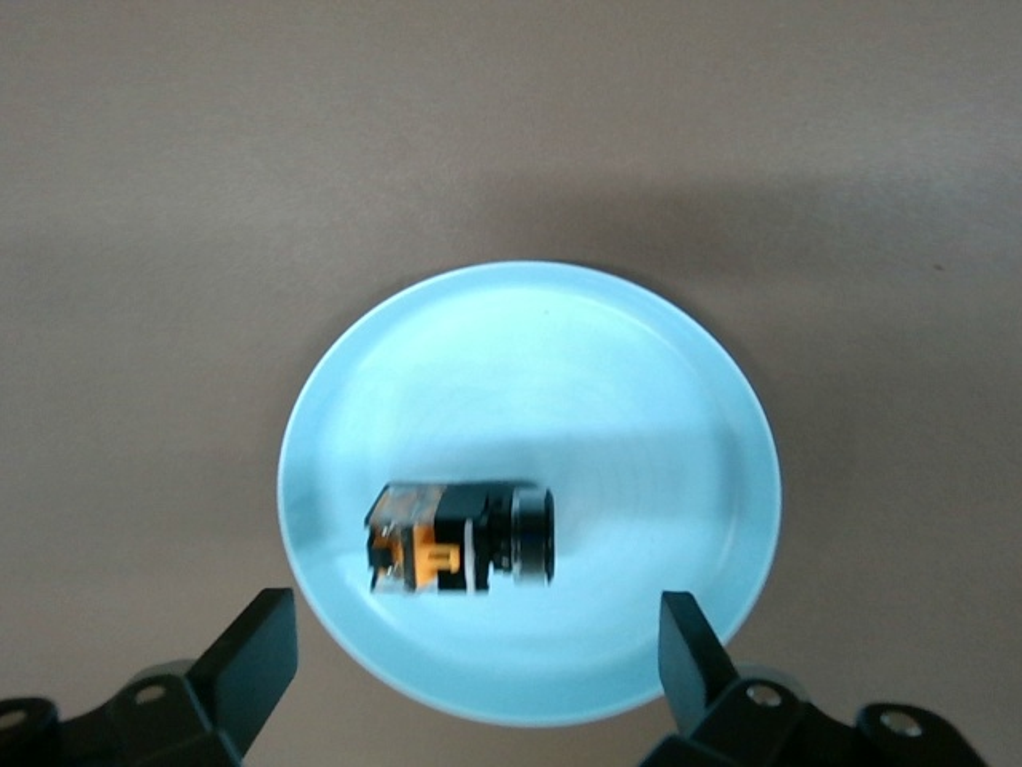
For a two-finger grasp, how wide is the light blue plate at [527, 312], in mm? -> ~184 millimetres
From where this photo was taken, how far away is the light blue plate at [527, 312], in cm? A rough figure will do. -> ~22 centimetres
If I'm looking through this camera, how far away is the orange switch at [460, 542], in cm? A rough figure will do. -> ~21 centimetres
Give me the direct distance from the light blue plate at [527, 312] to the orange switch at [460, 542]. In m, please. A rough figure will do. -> ~0.08 metres
